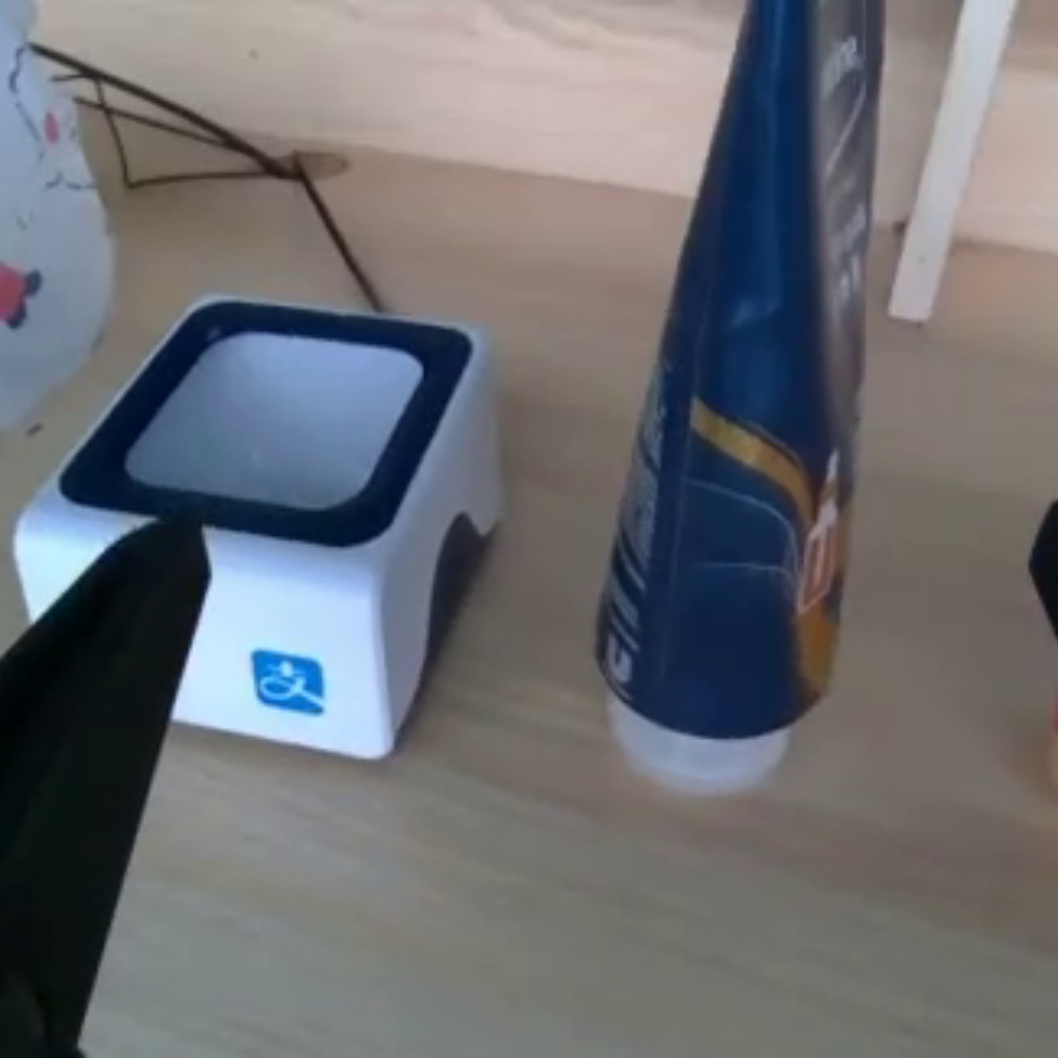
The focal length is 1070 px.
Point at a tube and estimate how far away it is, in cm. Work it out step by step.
Pixel: (747, 392)
Opposite edges: (649, 380), (859, 406)
Span in pixels = sqrt((859 - 649)**2 + (406 - 380)**2) = 212 px
True span ~ 3.8 cm
Distance = focal length * true span / span in pixels = 1070 * 3.8 / 212 = 19.2 cm
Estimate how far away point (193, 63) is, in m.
0.640
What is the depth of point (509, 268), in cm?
50.9
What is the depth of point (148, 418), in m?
0.285
